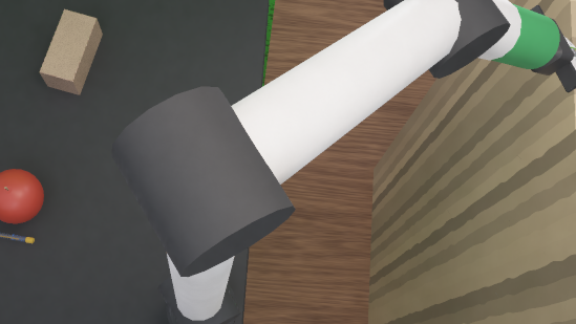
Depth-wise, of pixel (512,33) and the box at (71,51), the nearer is pixel (512,33).
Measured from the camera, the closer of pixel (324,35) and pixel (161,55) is pixel (161,55).
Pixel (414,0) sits 20 inches from the camera.
